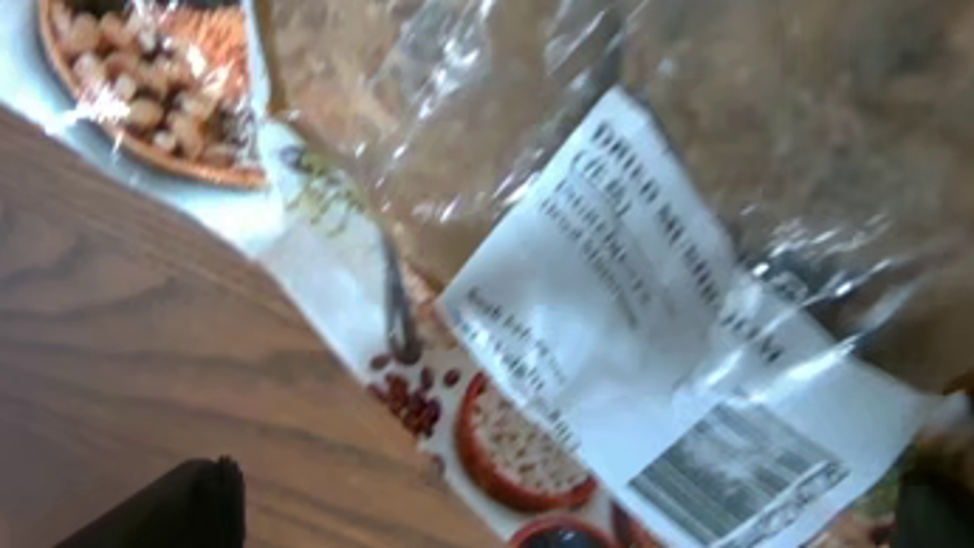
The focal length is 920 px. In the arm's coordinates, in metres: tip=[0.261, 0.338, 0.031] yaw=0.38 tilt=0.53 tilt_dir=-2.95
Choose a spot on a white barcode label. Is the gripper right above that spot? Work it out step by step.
White barcode label: pixel (616, 320)
Going straight down, the gripper lands at: (615, 463)
Error right in the image ≈ -0.002 m
Error up in the image ≈ 0.017 m
Image right, in the arm's axes = (cos(yaw), sin(yaw)) = (cos(0.38), sin(0.38)) = (0.929, 0.371)
Image up, in the arm's axes = (-sin(yaw), cos(yaw)) = (-0.371, 0.929)
Move = error right · image right + error up · image up = -0.002 · (0.929, 0.371) + 0.017 · (-0.371, 0.929) = (-0.008, 0.015) m
Target = tip + move = (0.261, 0.338) + (-0.008, 0.015) = (0.253, 0.353) m
Distance to move = √((-0.008)² + 0.015²) = 0.017 m
Lined up (within 0.02 m)? 0.017 < 0.02, so yes
